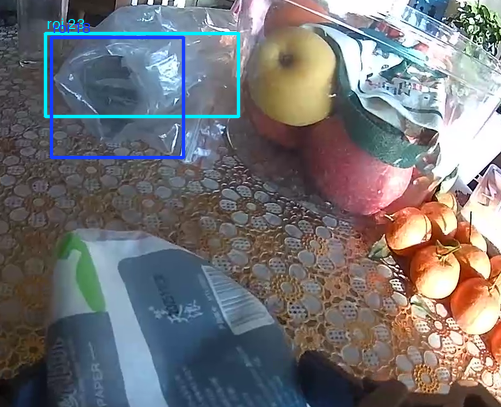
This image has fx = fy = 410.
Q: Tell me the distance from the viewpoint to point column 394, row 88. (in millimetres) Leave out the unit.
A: 291
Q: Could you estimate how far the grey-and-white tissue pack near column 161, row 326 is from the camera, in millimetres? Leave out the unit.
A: 117
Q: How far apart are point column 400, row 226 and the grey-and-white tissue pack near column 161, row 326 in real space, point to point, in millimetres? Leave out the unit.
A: 197
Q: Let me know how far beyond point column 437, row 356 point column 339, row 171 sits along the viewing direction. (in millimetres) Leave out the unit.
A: 56
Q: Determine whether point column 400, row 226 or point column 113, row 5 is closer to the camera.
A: point column 400, row 226
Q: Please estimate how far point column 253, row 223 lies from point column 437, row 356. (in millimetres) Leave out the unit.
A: 143
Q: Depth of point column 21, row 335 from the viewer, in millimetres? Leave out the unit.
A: 154
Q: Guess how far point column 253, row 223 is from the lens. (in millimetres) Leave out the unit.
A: 259
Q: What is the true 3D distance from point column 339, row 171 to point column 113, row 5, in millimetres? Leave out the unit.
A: 1742
